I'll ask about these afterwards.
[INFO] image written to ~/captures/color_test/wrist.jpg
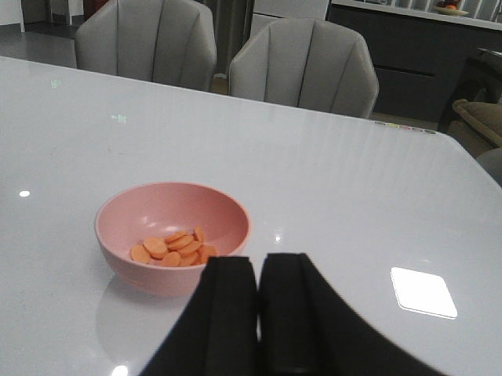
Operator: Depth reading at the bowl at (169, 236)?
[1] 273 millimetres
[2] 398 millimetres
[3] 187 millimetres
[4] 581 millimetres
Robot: [2] 398 millimetres
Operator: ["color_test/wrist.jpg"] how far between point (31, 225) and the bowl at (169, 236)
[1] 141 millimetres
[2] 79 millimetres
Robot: [1] 141 millimetres
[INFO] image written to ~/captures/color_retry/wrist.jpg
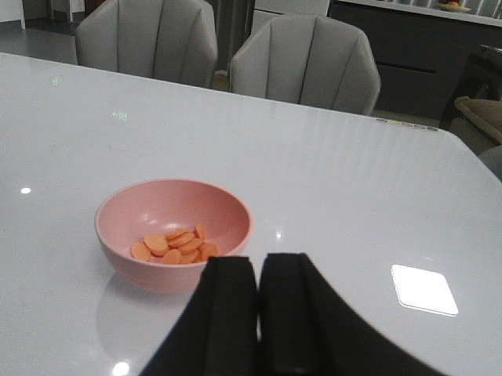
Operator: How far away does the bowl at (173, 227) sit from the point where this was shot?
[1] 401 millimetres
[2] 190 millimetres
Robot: [1] 401 millimetres
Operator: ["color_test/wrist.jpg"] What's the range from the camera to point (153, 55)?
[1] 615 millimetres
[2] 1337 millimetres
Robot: [2] 1337 millimetres
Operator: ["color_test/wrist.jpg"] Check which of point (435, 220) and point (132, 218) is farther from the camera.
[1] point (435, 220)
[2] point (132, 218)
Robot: [1] point (435, 220)
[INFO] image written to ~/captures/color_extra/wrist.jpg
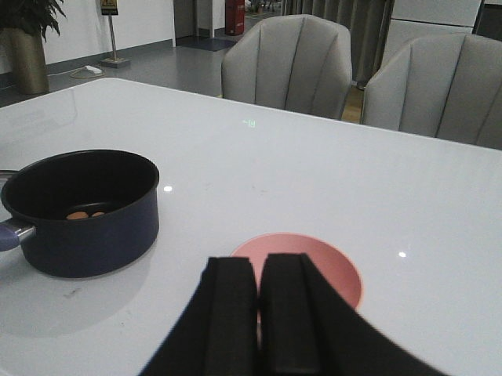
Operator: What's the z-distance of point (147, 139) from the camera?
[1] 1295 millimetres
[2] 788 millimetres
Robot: [2] 788 millimetres
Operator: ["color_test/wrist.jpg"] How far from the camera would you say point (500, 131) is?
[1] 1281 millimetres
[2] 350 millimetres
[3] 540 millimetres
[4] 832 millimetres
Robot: [1] 1281 millimetres
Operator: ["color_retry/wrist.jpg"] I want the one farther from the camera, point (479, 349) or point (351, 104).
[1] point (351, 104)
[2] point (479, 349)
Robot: [1] point (351, 104)
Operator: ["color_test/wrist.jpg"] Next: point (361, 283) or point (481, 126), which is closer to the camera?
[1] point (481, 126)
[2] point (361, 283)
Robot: [2] point (361, 283)
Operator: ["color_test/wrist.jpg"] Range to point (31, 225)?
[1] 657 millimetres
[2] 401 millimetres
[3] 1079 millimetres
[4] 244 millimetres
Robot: [2] 401 millimetres
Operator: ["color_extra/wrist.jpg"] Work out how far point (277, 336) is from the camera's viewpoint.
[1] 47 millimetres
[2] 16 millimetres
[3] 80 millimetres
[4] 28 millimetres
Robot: [3] 80 millimetres
